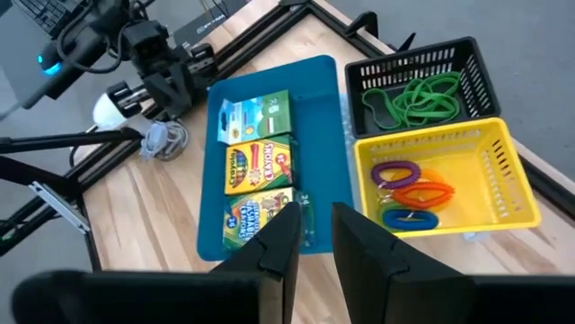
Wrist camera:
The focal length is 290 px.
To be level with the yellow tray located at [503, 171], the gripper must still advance 18.0 centimetres.
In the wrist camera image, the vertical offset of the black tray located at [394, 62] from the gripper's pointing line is 4.5 centimetres up.
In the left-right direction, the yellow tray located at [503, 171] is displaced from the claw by 21.2 centimetres to the right.
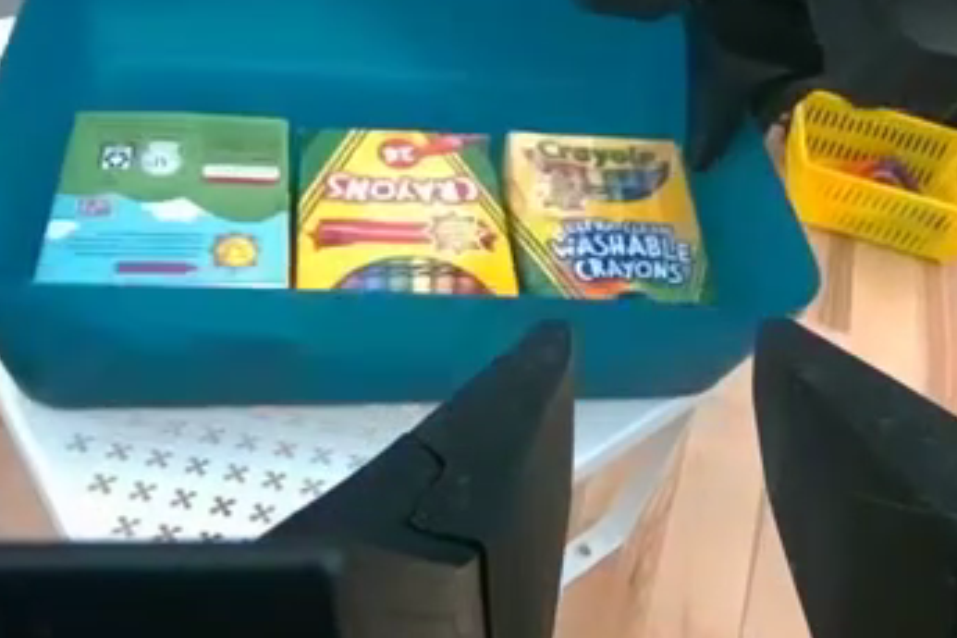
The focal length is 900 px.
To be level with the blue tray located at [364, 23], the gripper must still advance 25.2 centimetres.
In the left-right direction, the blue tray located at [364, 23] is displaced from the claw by 9.9 centimetres to the left.
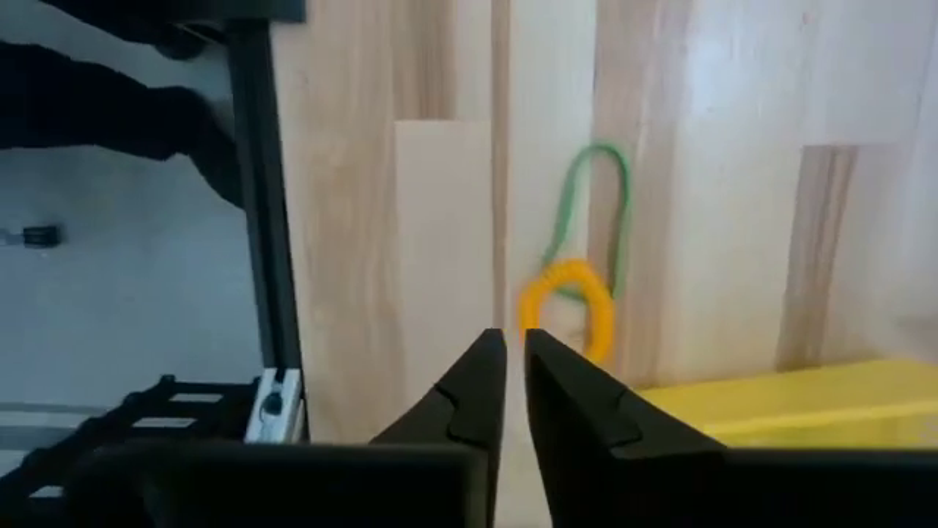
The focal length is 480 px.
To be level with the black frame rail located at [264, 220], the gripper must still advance 12.6 centimetres.
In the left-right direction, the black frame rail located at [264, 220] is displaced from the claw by 11.0 centimetres to the left.
